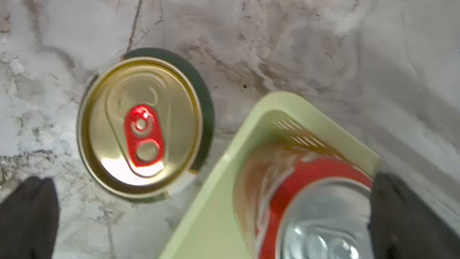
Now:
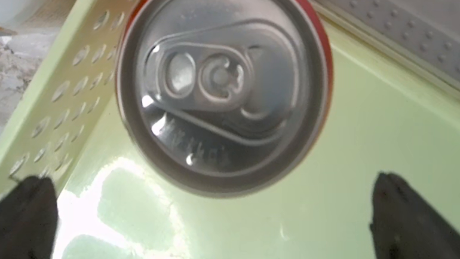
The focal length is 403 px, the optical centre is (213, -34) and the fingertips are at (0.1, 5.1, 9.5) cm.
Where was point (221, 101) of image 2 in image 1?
out of view
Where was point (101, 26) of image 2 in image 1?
[223, 193]
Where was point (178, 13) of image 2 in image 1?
[310, 204]
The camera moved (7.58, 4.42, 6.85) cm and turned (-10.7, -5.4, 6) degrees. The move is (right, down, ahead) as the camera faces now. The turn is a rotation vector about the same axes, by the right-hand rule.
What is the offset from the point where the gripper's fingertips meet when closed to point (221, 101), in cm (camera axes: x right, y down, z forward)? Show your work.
Same point in image 1: out of view, so can't triangulate
Estimated depth ≈ 10.6 cm
Right of the camera ≈ 0.2 cm
Down from the camera ≈ 3.3 cm
From the fingertips = (right, down, depth) - fingertips = (0.2, 3.3, 10.6) - (0.1, 5.1, 9.5) = (0.1, -1.8, 1.1) cm
Is that point where the fingertips would close? no
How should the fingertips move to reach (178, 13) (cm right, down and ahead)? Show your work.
Same point in image 1: (310, 204)
Lens distortion: small
Without the rotation = (310, 204) rotated by (10.7, 5.4, -6) degrees = (361, 105)
Parallax in x = 361 - 178 = 183 px
Pixels from centre = 361 - 213 = 148 px
Depth = (focal length · move right - pixels from centre · move ahead) / parallax = (403 · 7.58 - 148 · 6.85) / 183 = (3054.74 - 1013.8) / 183 = 2040.94 / 183 = 11.2 cm
Right of the camera = (x - centre x) · depth / focal length = (178 - 213) · 11.2 / 403 = -1.0 cm
Down from the camera = (y - centre y) · depth / focal length = (13 - (-34)) · 11.2 / 403 = 1.3 cm
From the fingertips = (right, down, depth) - fingertips = (-1.0, 1.3, 11.2) - (0.1, 5.1, 9.5) = (-1.1, -3.8, 1.7) cm
Is that point where the fingertips would close? no
